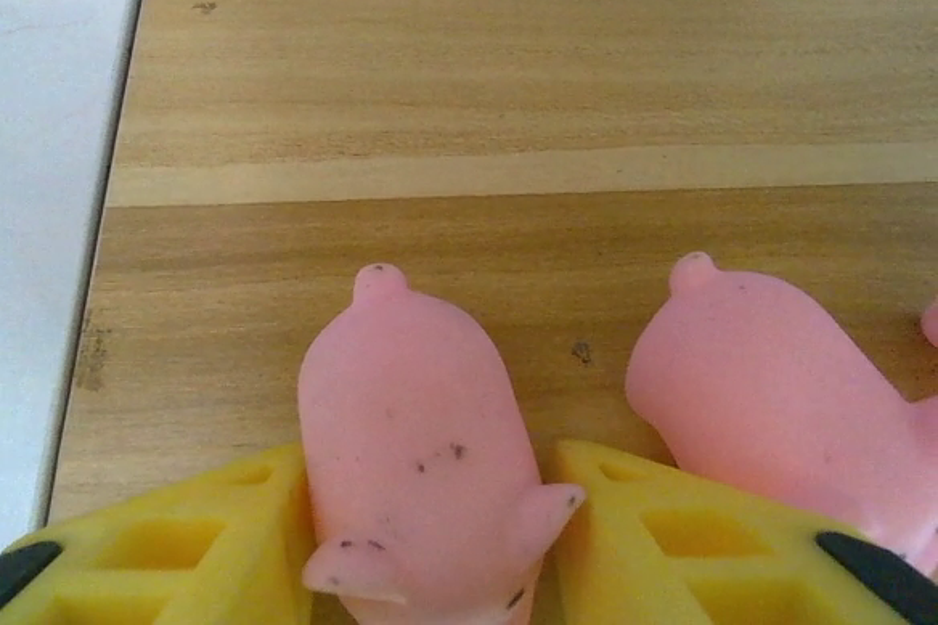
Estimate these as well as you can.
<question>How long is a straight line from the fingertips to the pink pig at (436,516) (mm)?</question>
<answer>25 millimeters</answer>
